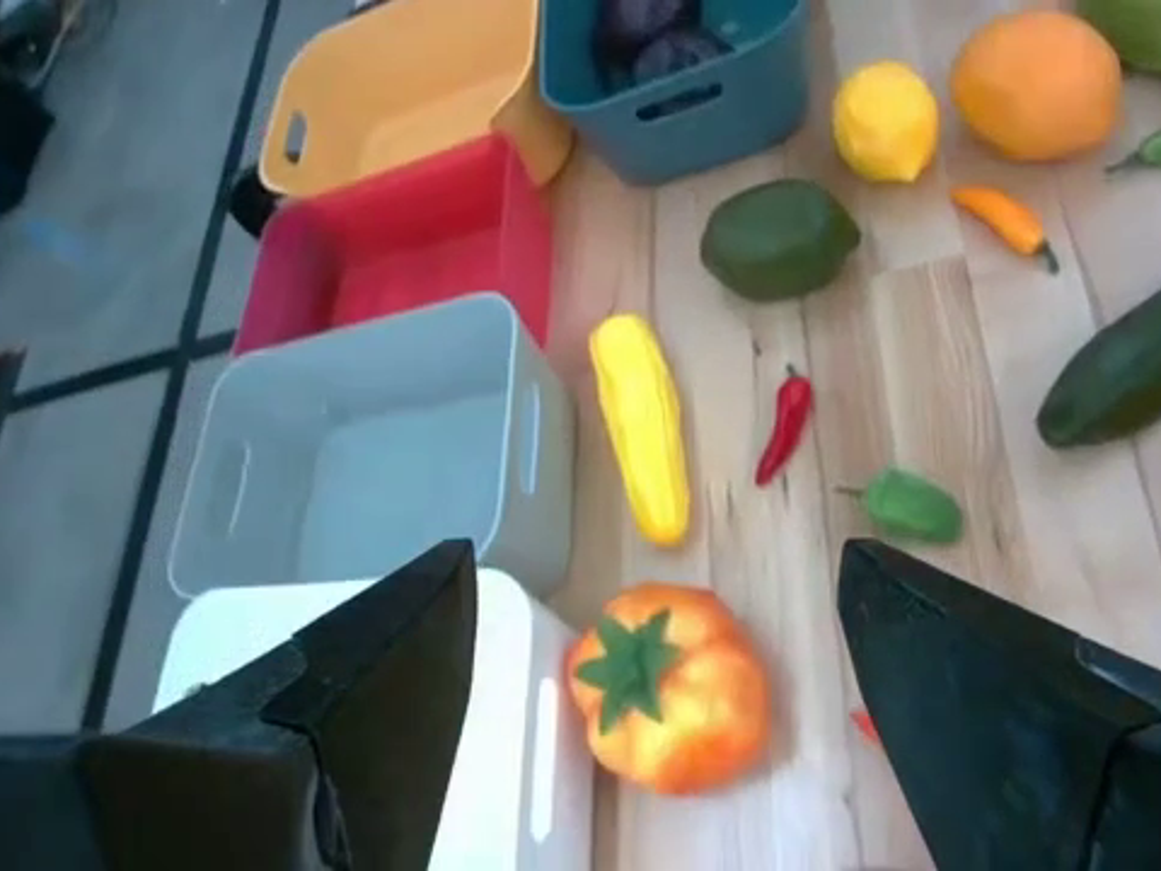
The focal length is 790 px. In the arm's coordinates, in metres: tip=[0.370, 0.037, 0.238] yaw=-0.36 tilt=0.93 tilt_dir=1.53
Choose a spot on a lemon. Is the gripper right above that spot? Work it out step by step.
Lemon: pixel (886, 107)
Going straight down, the gripper lands at: (865, 775)
Error right in the picture ≈ 0.068 m
Error up in the picture ≈ 0.288 m
Picture right, in the arm's axes = (cos(yaw), sin(yaw)) = (cos(-0.36), sin(-0.36)) = (0.936, -0.352)
Picture up, in the arm's axes = (-sin(yaw), cos(yaw)) = (0.352, 0.936)
Move = error right * picture right + error up * picture up = 0.068 * (0.936, -0.352) + 0.288 * (0.352, 0.936) = (0.165, 0.246) m
Target = tip + move = (0.370, 0.037) + (0.165, 0.246) = (0.535, 0.283) m
Length of the move = sqrt(0.165^2 + 0.246^2) = 0.296 m
Lined up (within 0.02 m)? 0.296 >= 0.02, so no
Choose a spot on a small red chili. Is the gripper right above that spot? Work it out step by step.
Small red chili: pixel (796, 395)
Going straight down, the gripper lands at: (865, 775)
Error right in the picture ≈ 0.000 m
Error up in the picture ≈ 0.164 m
Picture right, in the arm's axes = (cos(yaw), sin(yaw)) = (cos(-0.36), sin(-0.36)) = (0.936, -0.352)
Picture up, in the arm's axes = (-sin(yaw), cos(yaw)) = (0.352, 0.936)
Move = error right * picture right + error up * picture up = 0.000 * (0.936, -0.352) + 0.164 * (0.352, 0.936) = (0.058, 0.154) m
Target = tip + move = (0.370, 0.037) + (0.058, 0.154) = (0.428, 0.191) m
Length of the move = sqrt(0.058^2 + 0.154^2) = 0.165 m
Lined up (within 0.02 m)? 0.165 >= 0.02, so no
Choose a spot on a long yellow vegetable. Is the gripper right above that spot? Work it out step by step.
Long yellow vegetable: pixel (639, 400)
Going straight down, the gripper lands at: (865, 775)
Error right in the picture ≈ -0.070 m
Error up in the picture ≈ 0.166 m
Picture right, in the arm's axes = (cos(yaw), sin(yaw)) = (cos(-0.36), sin(-0.36)) = (0.936, -0.352)
Picture up, in the arm's axes = (-sin(yaw), cos(yaw)) = (0.352, 0.936)
Move = error right * picture right + error up * picture up = -0.070 * (0.936, -0.352) + 0.166 * (0.352, 0.936) = (-0.007, 0.180) m
Target = tip + move = (0.370, 0.037) + (-0.007, 0.180) = (0.363, 0.217) m
Length of the move = sqrt((-0.007)^2 + 0.180^2) = 0.180 m
Lined up (within 0.02 m)? 0.180 >= 0.02, so no
